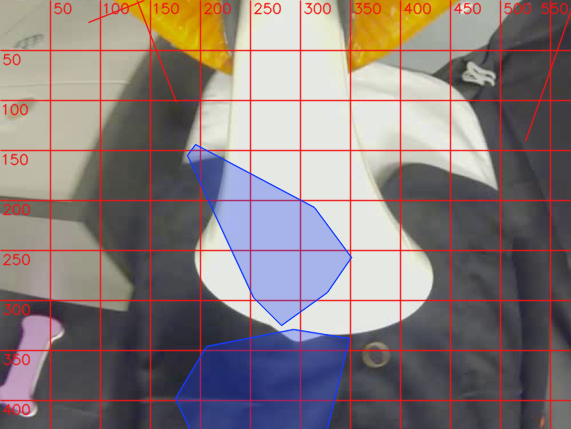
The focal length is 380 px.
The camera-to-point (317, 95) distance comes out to 107 mm.
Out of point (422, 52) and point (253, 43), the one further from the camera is point (422, 52).
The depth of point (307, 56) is 101 mm.
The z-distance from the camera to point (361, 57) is 120 mm.
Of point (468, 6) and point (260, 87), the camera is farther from point (468, 6).
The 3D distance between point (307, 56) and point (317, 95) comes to 14 mm.
